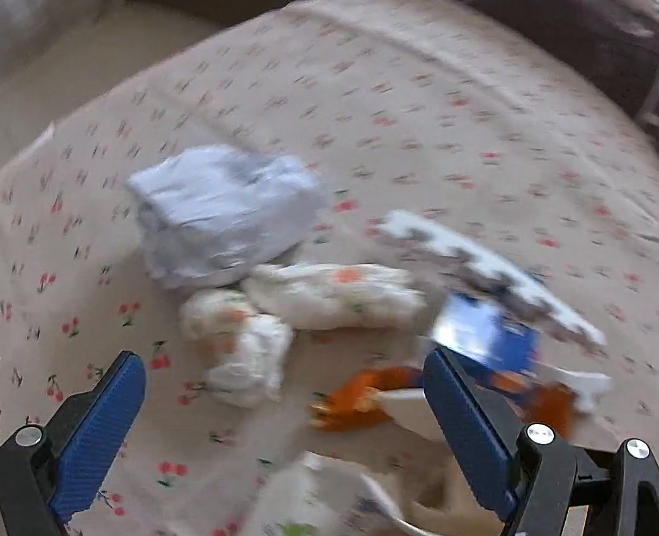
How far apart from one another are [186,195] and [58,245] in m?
0.133

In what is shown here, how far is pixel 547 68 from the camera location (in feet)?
1.161

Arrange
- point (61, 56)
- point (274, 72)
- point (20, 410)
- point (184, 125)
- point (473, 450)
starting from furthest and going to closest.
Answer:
point (61, 56), point (274, 72), point (184, 125), point (20, 410), point (473, 450)

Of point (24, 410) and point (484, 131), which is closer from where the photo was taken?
point (24, 410)

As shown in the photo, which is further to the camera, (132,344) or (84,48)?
(84,48)

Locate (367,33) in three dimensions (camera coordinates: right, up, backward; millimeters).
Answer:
(46, 239, -347)

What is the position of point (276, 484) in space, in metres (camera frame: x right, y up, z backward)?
(-0.021, -0.095, -0.151)

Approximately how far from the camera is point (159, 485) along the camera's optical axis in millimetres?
168

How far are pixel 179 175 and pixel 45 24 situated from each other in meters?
1.209

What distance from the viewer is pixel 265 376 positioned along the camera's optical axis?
18.0cm

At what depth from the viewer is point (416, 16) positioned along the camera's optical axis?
0.382 meters

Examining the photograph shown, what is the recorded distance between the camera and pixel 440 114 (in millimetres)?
298

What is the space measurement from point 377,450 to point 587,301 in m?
0.177

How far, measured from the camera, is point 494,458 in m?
0.071

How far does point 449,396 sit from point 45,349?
23.4 cm

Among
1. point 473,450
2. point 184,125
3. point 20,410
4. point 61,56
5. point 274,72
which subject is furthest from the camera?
point 61,56

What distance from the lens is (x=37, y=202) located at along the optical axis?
0.245 meters

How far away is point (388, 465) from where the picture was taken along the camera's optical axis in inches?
7.19

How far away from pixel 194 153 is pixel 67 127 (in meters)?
0.200

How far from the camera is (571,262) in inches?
9.55

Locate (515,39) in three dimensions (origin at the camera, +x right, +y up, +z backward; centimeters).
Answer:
(23.8, 27.3, -37.8)

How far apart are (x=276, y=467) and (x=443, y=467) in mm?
88

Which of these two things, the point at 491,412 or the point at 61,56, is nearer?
the point at 491,412
